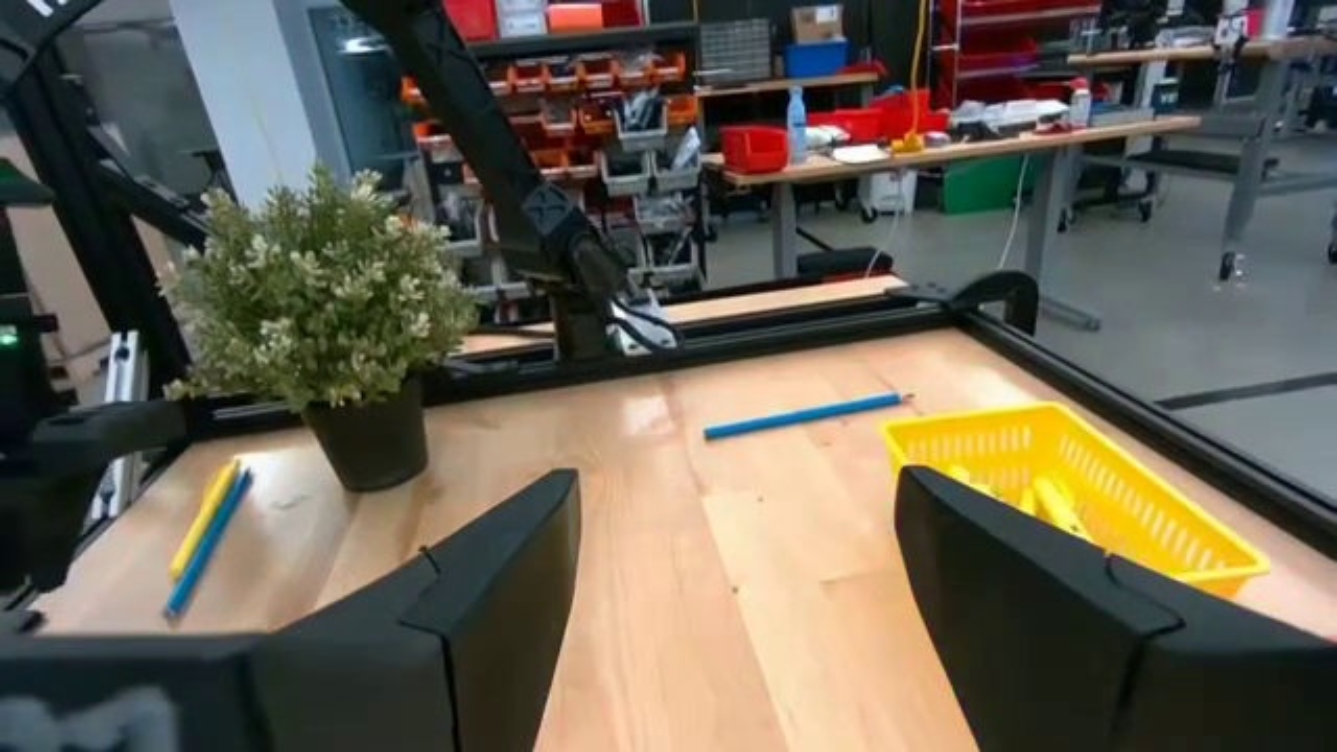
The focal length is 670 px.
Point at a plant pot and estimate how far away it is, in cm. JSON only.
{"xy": [368, 435], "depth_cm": 46.2}
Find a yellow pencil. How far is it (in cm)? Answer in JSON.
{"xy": [220, 483], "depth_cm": 50.8}
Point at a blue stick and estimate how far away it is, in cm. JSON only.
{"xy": [884, 400], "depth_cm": 54.2}
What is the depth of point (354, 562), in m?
0.419
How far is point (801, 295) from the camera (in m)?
0.789
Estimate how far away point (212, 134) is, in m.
4.487
